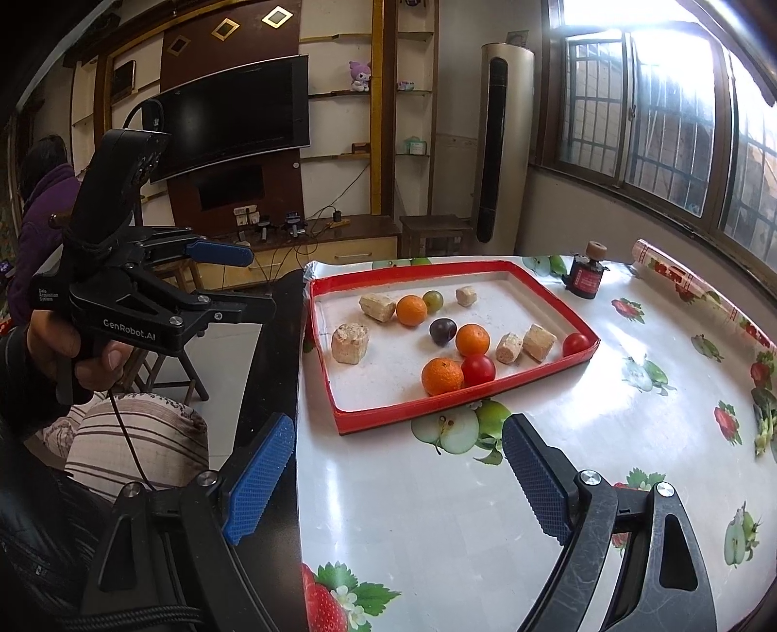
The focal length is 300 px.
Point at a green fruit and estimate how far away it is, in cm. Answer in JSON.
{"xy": [492, 415], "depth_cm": 24.7}
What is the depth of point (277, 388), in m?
0.260
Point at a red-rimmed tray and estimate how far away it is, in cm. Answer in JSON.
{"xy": [379, 391], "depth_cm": 26.3}
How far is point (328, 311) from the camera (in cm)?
34.9
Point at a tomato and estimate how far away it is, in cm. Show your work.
Pixel: (479, 369)
Opposite edges: (463, 373), (495, 365)
Size in pixels = sqrt((495 - 463)^2 + (373 - 365)^2) = 33 px
Actual size ≈ 3.0 cm
Depth = focal length * actual size / size in pixels = 300 * 3.0 / 33 = 27.3 cm
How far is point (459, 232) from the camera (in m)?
1.595
